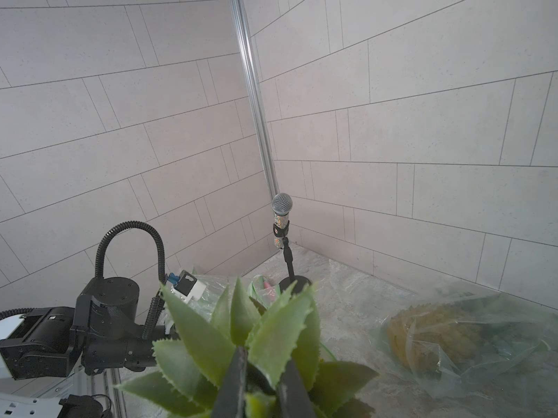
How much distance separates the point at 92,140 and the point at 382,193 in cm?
77.2

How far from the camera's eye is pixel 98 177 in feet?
1.98

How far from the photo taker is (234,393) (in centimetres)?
6.2

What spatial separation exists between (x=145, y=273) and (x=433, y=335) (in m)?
0.76

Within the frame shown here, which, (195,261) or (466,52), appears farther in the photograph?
(195,261)

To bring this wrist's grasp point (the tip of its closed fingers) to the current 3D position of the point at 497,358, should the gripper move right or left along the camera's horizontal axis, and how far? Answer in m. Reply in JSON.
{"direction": "right", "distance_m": 0.370}

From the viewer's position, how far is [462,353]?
0.40 meters

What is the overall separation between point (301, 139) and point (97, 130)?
58.0 centimetres

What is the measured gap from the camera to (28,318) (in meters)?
0.29

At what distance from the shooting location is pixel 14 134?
0.49 meters

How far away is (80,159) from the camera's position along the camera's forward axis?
57.4cm

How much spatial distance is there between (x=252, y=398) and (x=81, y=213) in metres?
0.74

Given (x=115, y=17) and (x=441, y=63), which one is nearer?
(x=441, y=63)

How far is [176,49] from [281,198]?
516 millimetres

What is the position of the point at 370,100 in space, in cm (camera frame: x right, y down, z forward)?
(21.1, -23.5, 57.9)

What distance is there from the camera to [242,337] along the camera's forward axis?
0.10 m

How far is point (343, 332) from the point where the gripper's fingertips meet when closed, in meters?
0.57

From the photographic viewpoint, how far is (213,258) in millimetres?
865

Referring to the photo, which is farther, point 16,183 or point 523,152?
point 16,183

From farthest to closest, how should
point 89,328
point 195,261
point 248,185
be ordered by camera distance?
point 248,185 > point 195,261 > point 89,328

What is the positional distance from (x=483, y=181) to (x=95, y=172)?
2.918ft

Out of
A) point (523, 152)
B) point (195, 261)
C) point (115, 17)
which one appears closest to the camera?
point (523, 152)

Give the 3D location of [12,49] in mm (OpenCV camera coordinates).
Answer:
(-574, -322, 475)

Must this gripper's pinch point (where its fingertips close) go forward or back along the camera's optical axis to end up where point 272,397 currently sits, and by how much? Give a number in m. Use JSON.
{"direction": "back", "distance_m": 0.023}

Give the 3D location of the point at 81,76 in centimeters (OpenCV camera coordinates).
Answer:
(-48.7, -30.5, 55.2)

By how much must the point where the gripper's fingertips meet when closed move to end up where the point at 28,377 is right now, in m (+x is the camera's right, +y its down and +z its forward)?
(-0.310, 0.143, 0.168)

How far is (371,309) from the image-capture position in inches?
24.96
